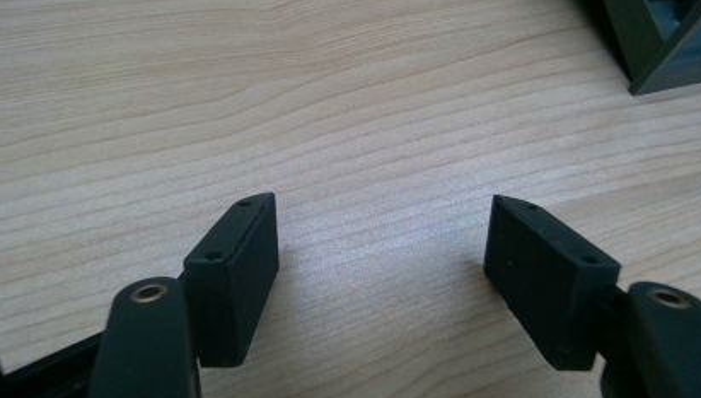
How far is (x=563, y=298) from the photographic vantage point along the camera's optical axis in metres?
0.065

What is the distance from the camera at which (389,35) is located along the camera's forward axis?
16.1 centimetres

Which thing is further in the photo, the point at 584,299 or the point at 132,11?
the point at 132,11

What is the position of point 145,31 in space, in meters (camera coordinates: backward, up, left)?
(-0.159, 0.073, 0.089)

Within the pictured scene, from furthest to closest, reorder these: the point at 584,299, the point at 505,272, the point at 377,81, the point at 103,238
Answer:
the point at 377,81
the point at 103,238
the point at 505,272
the point at 584,299

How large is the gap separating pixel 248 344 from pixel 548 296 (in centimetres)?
5.8

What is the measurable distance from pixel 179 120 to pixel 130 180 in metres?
0.028

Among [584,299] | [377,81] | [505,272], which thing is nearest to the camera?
[584,299]

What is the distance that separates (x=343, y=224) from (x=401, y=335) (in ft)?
0.120

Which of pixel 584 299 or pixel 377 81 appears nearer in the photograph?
pixel 584 299

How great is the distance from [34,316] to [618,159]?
18.8 centimetres

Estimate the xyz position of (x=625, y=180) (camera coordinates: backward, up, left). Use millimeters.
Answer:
(-124, 6, -93)

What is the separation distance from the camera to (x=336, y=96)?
142mm

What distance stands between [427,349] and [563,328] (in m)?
0.040

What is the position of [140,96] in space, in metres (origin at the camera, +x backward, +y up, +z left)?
(-0.141, 0.039, 0.080)

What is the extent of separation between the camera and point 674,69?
136mm

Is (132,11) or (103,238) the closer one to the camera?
(103,238)

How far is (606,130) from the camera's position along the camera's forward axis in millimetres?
135

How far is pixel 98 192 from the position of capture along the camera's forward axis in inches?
4.70

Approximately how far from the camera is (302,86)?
0.473 ft

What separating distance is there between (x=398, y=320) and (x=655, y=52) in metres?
0.135

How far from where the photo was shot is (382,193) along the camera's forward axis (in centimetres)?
12.1

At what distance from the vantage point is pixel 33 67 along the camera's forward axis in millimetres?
147
